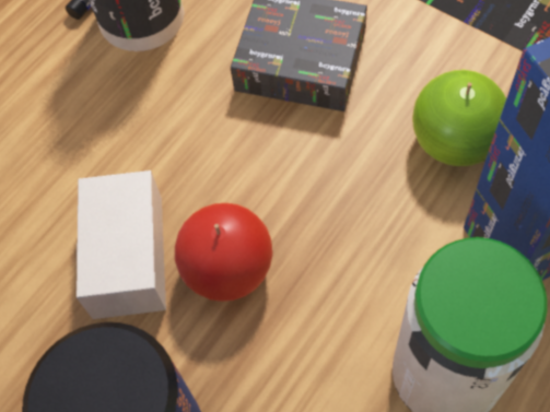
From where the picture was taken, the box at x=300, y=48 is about 58.5 cm away.
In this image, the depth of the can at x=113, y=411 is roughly 40.1 cm.
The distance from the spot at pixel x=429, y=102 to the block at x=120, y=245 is 21.4 cm.
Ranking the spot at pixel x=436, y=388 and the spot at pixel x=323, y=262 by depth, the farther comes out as the spot at pixel x=323, y=262.
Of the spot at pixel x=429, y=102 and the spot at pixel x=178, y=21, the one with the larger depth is the spot at pixel x=178, y=21.
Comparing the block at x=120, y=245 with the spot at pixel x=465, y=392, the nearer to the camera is the spot at pixel x=465, y=392.
